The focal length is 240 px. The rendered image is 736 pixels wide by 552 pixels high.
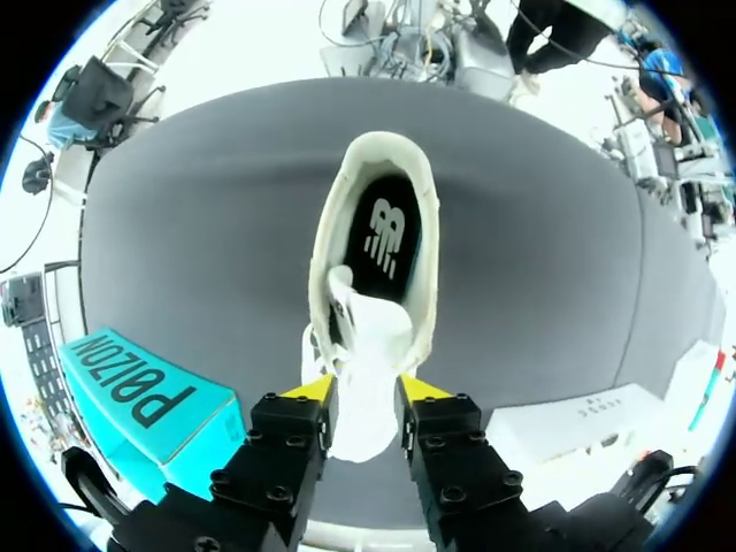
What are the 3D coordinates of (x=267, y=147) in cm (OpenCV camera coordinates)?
(-11.4, -15.0, 22.2)

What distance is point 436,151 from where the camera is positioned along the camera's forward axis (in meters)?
0.212

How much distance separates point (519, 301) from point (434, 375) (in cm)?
12.1

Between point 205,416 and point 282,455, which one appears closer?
point 282,455

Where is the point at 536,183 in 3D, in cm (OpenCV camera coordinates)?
(18.5, -11.1, 20.7)

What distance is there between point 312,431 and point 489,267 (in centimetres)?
21.5

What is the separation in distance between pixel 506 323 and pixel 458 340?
5.7cm

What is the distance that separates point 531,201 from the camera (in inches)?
8.28

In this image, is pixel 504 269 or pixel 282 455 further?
pixel 504 269

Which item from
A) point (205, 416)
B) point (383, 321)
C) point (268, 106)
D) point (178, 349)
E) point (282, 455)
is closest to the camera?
point (282, 455)

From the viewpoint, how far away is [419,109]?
0.681ft

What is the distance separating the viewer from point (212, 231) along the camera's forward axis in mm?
238

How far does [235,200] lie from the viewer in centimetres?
23.1

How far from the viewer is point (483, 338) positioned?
230 mm

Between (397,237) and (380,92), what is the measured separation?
0.177 metres

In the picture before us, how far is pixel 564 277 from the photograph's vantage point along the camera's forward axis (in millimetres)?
216

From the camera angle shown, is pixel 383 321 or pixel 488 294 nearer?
pixel 383 321

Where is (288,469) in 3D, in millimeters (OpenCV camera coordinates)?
(-25, 58, 55)

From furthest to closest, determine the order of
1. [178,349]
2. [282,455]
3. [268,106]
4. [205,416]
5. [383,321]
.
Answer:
[178,349] → [268,106] → [205,416] → [383,321] → [282,455]

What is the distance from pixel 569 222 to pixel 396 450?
1.149 feet

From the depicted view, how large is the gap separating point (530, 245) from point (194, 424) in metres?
0.409

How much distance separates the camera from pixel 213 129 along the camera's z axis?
0.731 ft

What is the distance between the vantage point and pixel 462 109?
0.668 feet
